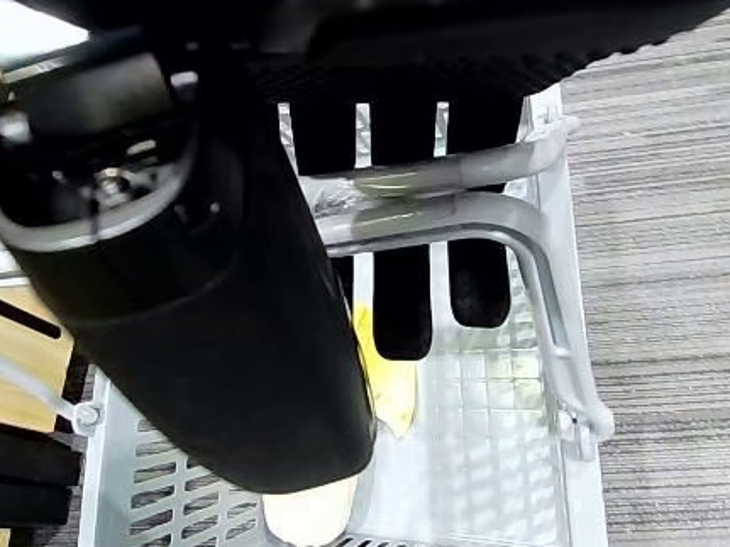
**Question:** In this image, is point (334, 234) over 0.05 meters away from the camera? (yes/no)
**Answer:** yes

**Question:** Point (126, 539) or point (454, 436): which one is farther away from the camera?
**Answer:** point (454, 436)

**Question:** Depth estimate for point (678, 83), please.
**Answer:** 0.756 meters

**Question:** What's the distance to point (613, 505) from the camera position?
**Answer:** 0.542 meters

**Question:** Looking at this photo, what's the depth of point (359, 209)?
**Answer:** 0.097 meters

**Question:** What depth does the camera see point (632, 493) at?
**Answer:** 0.543 meters

